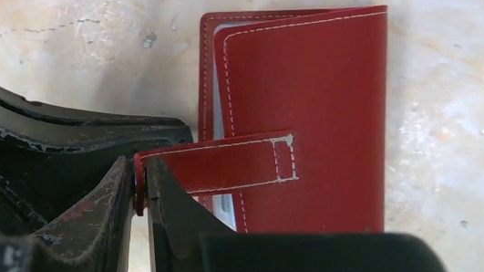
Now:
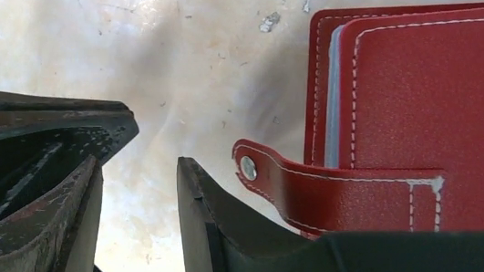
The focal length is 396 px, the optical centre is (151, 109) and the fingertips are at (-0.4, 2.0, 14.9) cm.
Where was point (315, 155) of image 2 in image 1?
[206, 130]
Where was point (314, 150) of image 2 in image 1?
[205, 126]
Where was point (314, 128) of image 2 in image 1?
[204, 109]
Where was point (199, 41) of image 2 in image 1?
[99, 60]
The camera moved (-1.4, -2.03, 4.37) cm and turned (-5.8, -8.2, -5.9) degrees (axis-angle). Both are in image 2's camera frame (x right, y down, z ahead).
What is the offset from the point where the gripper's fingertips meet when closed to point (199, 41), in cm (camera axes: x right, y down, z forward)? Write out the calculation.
In image 1: (99, 60)
Lens distortion: small
Without the rotation = (99, 60) rotated by (5.8, 8.2, 5.9) degrees = (163, 17)
Disparity in x = 163 − 199 = -36 px
Pixels from centre = 163 − 151 = 12 px
Depth = (focal length × move right − pixels from centre × move ahead) / disparity = (396 × (-1.4) − 12 × 4.37) / (-36) = (-554.4 − 52.44) / (-36) = -606.84 / (-36) = 16.9 cm
Right of the camera = (x − centre x) × depth / focal length = (199 − 151) × 16.9 / 396 = 2.0 cm
Down from the camera = (y − centre y) × depth / focal length = (41 − 109) × 16.9 / 396 = -2.9 cm
From the fingertips = (right, down, depth) − fingertips = (2.0, -2.9, 16.9) − (-0.4, 2.0, 14.9) = (2.4, -4.9, 2.0) cm
Between the fingers? no
